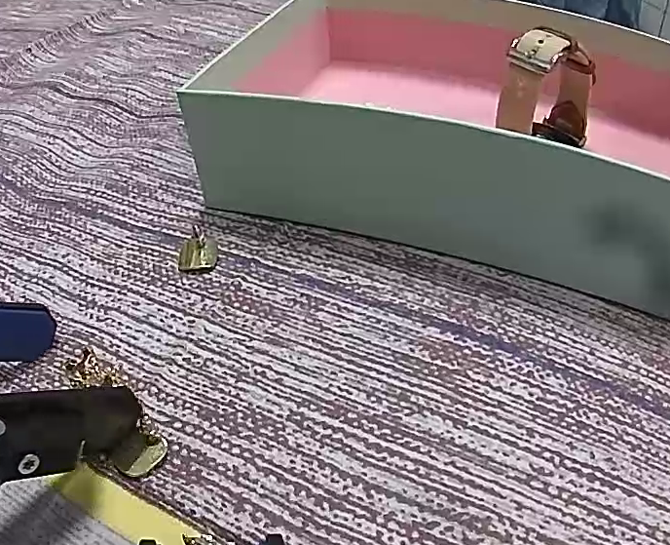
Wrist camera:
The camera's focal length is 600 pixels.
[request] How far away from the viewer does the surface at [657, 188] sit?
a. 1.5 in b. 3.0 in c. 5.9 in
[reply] c.
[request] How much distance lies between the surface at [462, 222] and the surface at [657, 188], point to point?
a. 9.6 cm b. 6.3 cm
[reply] b.
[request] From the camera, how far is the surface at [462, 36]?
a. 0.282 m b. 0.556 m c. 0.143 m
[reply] a.
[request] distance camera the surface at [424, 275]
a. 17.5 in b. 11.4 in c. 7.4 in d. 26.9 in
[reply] c.
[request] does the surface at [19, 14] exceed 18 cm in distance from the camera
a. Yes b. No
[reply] a.
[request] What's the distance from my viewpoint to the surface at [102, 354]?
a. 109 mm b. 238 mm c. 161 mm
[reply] c.
